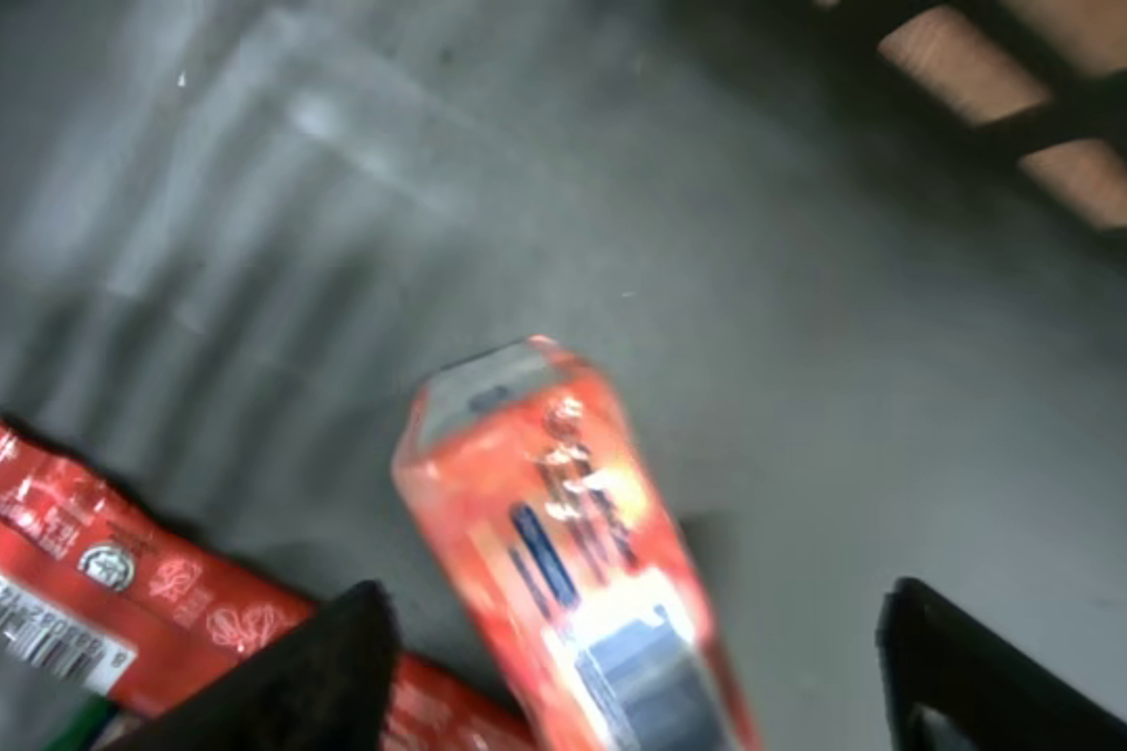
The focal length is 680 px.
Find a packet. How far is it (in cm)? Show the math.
Location: (531, 499)
Edges: (474, 616), (672, 526)
Size in the image = sqrt((672 - 474)^2 + (616 - 526)^2) = 217 px
Physical size ≈ 2.6 cm
Distance = focal length * physical size / size in the image = 680 * 2.6 / 217 = 8.1 cm
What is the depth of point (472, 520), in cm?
7.7
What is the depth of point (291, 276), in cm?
11.6
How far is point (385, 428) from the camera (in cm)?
12.4
